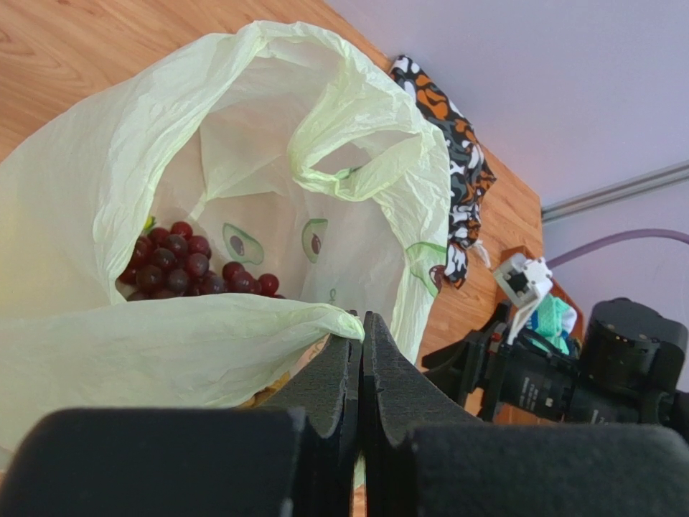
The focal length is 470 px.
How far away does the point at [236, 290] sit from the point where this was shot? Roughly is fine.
40 cm
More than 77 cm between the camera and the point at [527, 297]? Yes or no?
No
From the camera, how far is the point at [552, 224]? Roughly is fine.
109 cm
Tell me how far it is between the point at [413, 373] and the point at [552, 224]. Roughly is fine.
111 cm
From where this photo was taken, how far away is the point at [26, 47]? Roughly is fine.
39 cm
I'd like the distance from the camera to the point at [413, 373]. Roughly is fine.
9 cm
